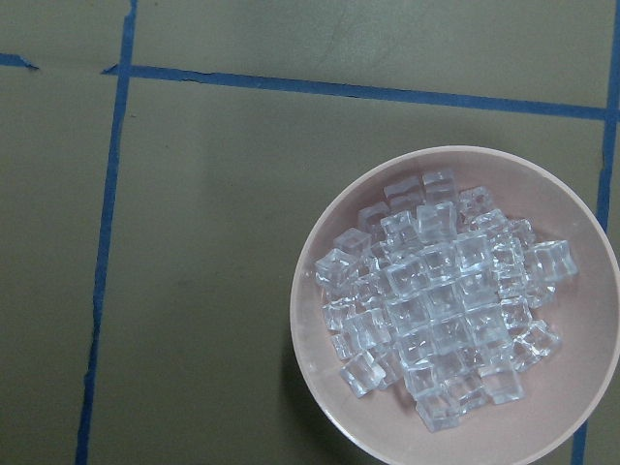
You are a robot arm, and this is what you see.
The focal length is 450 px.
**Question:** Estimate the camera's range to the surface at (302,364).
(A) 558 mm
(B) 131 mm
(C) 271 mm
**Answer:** C

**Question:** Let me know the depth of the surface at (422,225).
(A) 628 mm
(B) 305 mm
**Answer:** B

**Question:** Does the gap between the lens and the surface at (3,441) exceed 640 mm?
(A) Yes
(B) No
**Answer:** B

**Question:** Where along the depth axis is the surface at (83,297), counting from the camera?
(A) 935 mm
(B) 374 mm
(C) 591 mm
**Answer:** B

